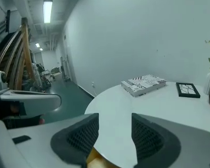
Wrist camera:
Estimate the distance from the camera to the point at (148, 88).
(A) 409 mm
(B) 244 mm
(A) 409 mm
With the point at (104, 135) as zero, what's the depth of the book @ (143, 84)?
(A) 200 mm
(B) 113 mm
(A) 200 mm
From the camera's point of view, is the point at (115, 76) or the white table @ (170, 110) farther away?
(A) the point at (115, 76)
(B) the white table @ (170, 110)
(A) the point at (115, 76)
